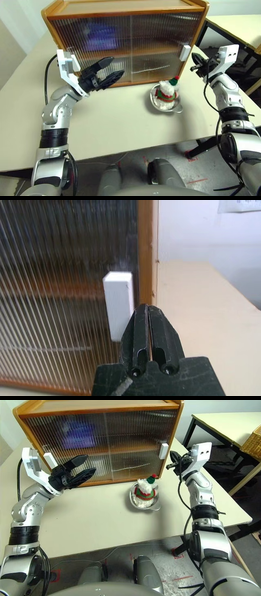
* **Euclidean distance the white handle at pixel column 119, row 303 to pixel column 72, row 376:** 13.3 cm
* **measured depth of the white handle at pixel column 119, row 303:** 11.3 cm
* **depth to pixel column 11, row 293:** 15.1 cm
* **Euclidean distance pixel column 6, row 294 to pixel column 242, row 310:** 49.5 cm
* **camera distance difference pixel column 258, row 386 vs pixel column 6, row 294:** 7.1 cm
* **pixel column 49, row 216 observed depth:** 11.5 cm
